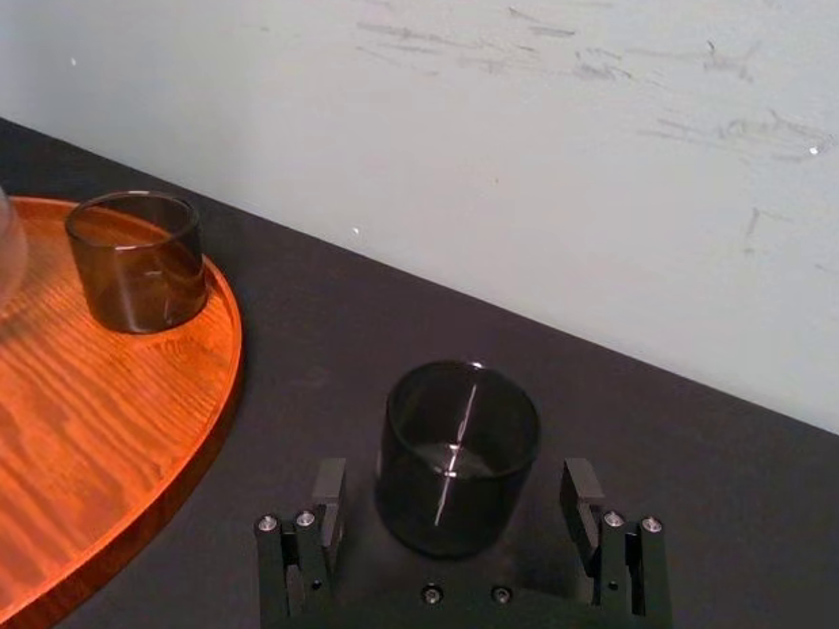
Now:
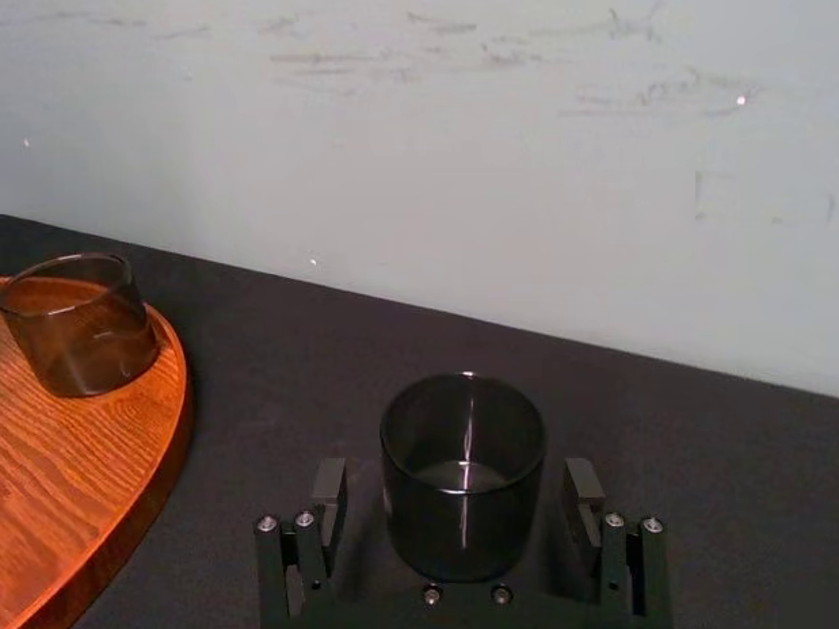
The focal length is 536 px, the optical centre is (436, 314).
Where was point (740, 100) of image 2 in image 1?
[813, 151]
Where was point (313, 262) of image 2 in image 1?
[356, 230]
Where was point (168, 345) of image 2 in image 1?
[219, 295]
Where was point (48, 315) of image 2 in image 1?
[115, 249]
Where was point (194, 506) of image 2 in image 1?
[248, 456]
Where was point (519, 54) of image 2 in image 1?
[611, 69]
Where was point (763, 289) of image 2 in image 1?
[793, 327]
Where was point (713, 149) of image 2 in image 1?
[776, 192]
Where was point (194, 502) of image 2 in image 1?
[248, 452]
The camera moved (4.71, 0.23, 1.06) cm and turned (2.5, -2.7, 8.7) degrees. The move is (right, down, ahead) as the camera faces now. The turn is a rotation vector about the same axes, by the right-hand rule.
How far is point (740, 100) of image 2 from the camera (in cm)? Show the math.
Match in image 1: (813, 151)
Lens distortion: small
Corrected for the turn = (813, 151) rotated by (-2.5, 2.7, -8.7) degrees = (818, 113)
Disparity in x = 818 − 740 = 78 px
Pixels from centre = 818 − 436 = 382 px
Depth = (focal length × move right − pixels from centre × move ahead) ÷ disparity = (536 × 4.71 − 382 × 1.06) ÷ 78 = (2524.56 − 404.92) ÷ 78 = 2119.64 ÷ 78 = 27.2 cm
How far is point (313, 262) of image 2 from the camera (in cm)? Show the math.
Match in image 1: (356, 230)
Lens distortion: small
Corrected for the turn = (356, 230) rotated by (-2.5, 2.7, -8.7) degrees = (372, 265)
Disparity in x = 372 − 313 = 59 px
Pixels from centre = 372 − 436 = -64 px
Depth = (focal length × move right − pixels from centre × move ahead) ÷ disparity = (536 × 4.71 − (-64) × 1.06) ÷ 59 = (2524.56 − (-67.84)) ÷ 59 = 2592.4 ÷ 59 = 43.9 cm
